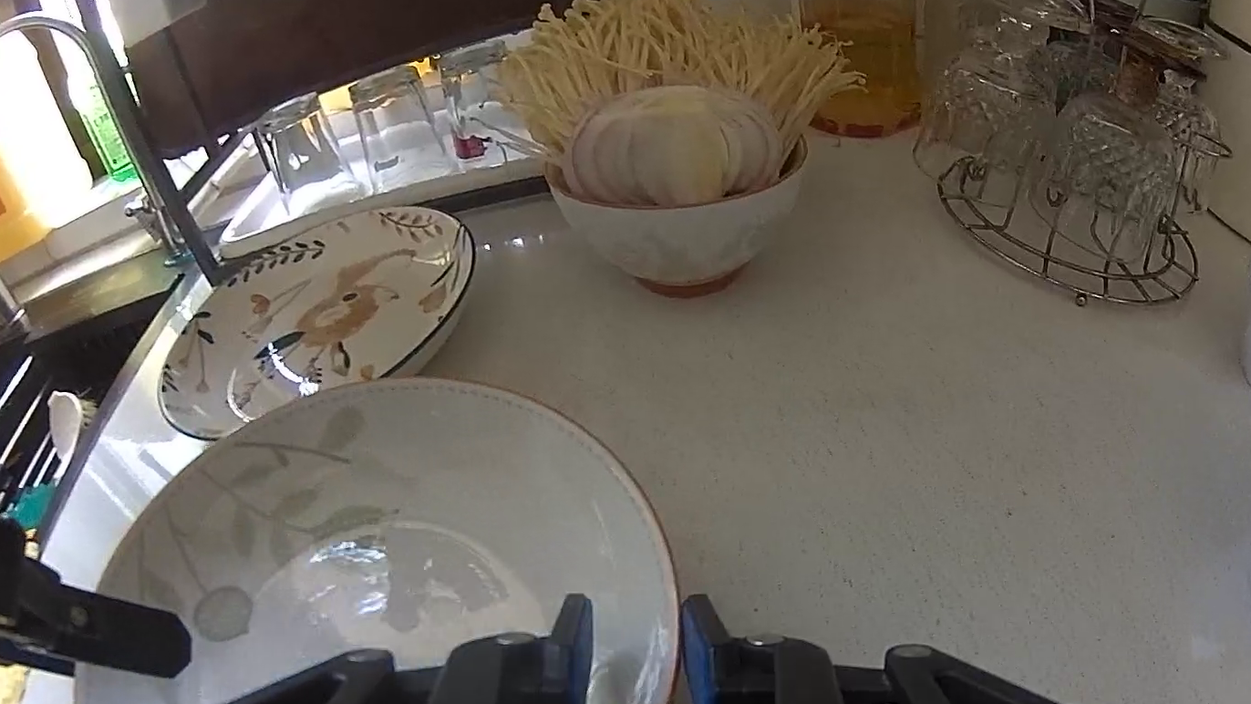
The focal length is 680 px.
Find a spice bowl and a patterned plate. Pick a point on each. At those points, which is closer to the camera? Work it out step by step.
Spice bowl: at (684, 248), depth: about 26.2 cm
Patterned plate: at (359, 297), depth: about 34.4 cm
Depths: 26.2 < 34.4
Closer: spice bowl
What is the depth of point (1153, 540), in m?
0.191
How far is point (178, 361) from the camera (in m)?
0.305
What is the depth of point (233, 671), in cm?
16.8
